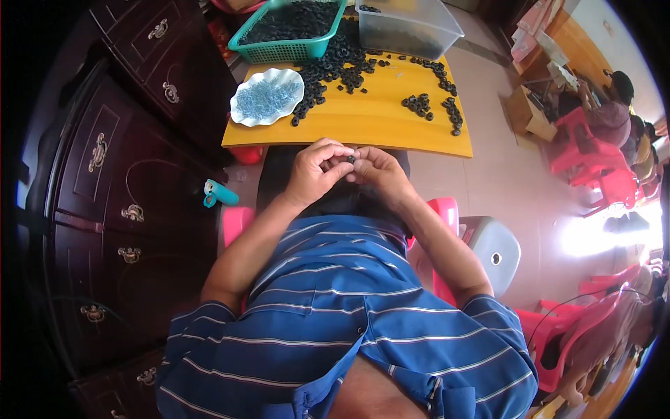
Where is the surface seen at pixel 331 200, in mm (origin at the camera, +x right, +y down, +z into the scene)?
(-38, -21, 436)

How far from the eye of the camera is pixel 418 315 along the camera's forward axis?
228 millimetres

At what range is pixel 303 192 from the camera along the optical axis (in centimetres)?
34.0

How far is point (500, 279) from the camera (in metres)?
0.593

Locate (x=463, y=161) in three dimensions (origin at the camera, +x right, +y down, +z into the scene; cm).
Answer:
(59.8, -26.0, 100.2)

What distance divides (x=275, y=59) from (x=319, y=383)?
0.663 meters

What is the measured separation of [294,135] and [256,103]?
13.5cm

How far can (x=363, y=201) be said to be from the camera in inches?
17.63

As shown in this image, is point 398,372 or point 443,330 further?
point 443,330

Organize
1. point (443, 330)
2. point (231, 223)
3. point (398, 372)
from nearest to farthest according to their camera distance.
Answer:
point (398, 372)
point (443, 330)
point (231, 223)

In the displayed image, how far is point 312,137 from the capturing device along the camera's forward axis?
428 mm

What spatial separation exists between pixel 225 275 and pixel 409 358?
303 mm

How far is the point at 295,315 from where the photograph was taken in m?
0.206

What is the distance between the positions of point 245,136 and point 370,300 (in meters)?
0.424

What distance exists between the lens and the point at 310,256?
12.35 inches

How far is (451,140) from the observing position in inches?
17.44

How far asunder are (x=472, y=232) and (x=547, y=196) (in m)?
0.901

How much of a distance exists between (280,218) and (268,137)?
204mm

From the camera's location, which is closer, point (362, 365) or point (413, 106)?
point (362, 365)

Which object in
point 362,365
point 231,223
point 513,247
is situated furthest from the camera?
point 513,247

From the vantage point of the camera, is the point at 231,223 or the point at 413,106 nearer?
the point at 231,223

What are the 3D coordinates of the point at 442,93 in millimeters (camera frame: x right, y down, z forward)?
(251, -316, 479)

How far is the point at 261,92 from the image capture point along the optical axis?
1.429ft
